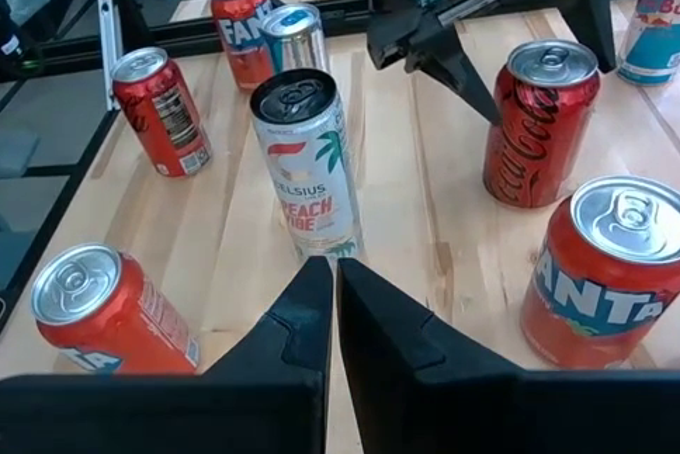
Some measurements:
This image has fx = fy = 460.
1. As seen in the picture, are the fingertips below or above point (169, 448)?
above
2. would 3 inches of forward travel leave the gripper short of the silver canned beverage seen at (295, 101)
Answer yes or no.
yes
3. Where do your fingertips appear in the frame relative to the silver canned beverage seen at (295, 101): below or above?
below
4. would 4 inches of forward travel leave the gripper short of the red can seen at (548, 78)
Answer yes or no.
yes
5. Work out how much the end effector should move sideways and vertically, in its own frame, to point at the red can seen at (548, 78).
right: 15.1 centimeters, then up: 2.9 centimeters
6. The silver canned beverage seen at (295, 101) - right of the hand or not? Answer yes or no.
no
